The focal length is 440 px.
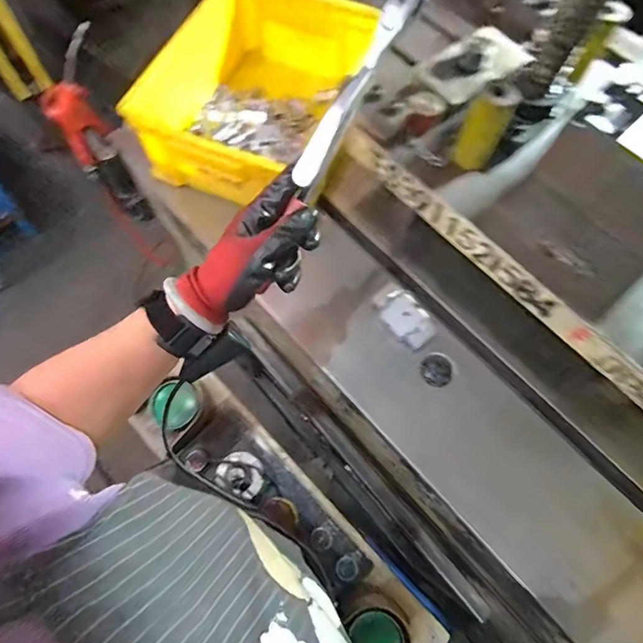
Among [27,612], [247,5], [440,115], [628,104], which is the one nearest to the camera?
[27,612]

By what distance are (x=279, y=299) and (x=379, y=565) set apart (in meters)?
0.394

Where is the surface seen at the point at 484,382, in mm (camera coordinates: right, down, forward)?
(213, 81, 571)

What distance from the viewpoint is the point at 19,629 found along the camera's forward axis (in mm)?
182

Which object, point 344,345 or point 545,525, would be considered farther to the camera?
point 344,345

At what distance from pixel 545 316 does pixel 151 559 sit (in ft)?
1.521

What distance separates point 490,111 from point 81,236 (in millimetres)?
1719

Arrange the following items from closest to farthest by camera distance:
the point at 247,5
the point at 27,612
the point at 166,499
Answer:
the point at 27,612, the point at 166,499, the point at 247,5

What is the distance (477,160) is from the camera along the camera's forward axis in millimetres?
522

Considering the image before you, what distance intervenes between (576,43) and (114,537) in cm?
63.1

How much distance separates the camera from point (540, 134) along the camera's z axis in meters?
0.544

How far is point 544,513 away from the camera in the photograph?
49.5cm

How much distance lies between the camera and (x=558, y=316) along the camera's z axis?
49.7 centimetres

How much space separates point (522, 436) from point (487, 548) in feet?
0.455

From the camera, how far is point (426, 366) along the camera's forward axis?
60.5 cm

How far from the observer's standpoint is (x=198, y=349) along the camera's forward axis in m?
0.411

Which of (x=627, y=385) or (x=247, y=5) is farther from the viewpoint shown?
(x=247, y=5)

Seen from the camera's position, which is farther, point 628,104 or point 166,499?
point 628,104

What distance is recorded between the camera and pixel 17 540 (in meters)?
0.205

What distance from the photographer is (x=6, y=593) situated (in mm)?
183

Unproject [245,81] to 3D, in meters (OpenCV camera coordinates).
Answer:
(-0.140, -0.444, 0.815)

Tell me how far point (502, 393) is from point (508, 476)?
10.1 cm

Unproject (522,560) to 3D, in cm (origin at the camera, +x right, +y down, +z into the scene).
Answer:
(22.8, 27.1, 49.0)
